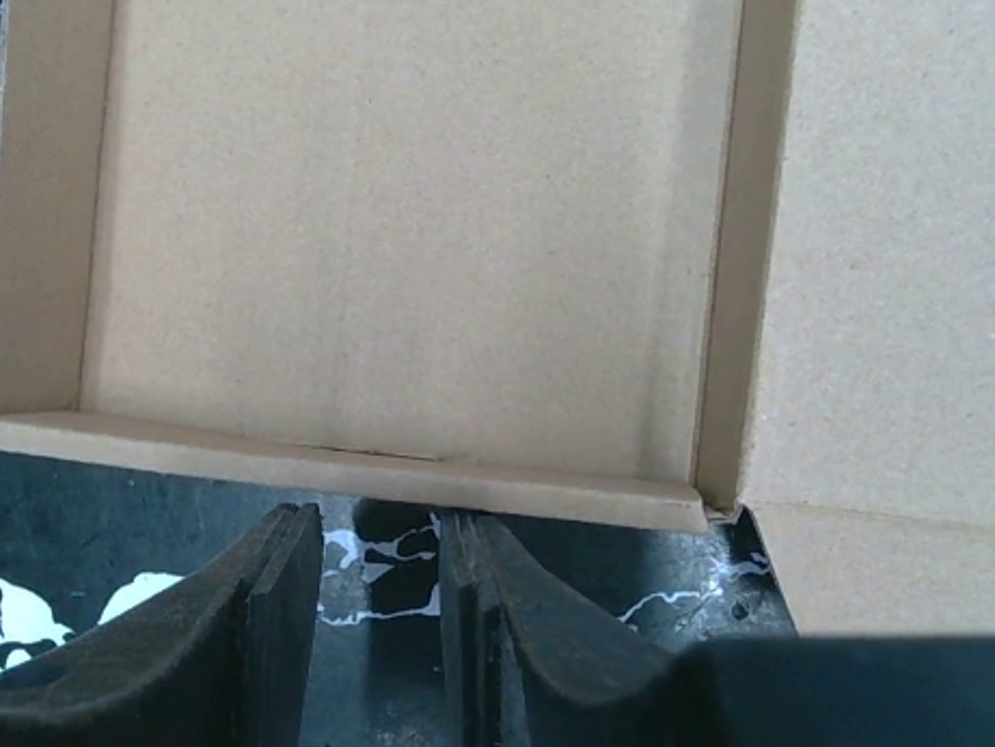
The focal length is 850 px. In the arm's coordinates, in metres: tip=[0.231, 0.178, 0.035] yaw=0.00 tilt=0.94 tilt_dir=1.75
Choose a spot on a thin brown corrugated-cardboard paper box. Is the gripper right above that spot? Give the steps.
Thin brown corrugated-cardboard paper box: at (396, 199)
Spot straight below the gripper: (400, 512)
Error right in the image ≈ -0.001 m
Error up in the image ≈ 0.062 m
Image right, in the arm's axes = (cos(yaw), sin(yaw)) = (cos(0.00), sin(0.00)) = (1.000, 0.000)
Image up, in the arm's axes = (-sin(yaw), cos(yaw)) = (0.000, 1.000)
Move = error right · image right + error up · image up = -0.001 · (1.000, 0.000) + 0.062 · (0.000, 1.000) = (-0.001, 0.062) m
Target = tip + move = (0.231, 0.178) + (-0.001, 0.062) = (0.230, 0.240) m
Distance to move = √((-0.001)² + 0.062²) = 0.062 m
Lined up (within 0.02 m)? 0.062 ≥ 0.02, so no
